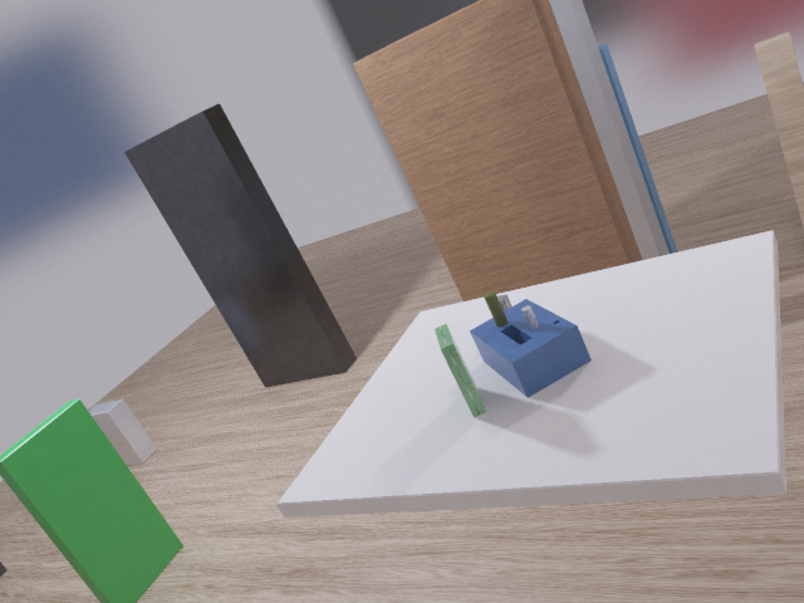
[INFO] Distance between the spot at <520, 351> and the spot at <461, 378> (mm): 97
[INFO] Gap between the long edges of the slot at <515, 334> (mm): 22
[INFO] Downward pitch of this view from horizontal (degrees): 19
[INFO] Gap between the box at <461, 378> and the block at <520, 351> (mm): 43
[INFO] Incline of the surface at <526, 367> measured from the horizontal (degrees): 90
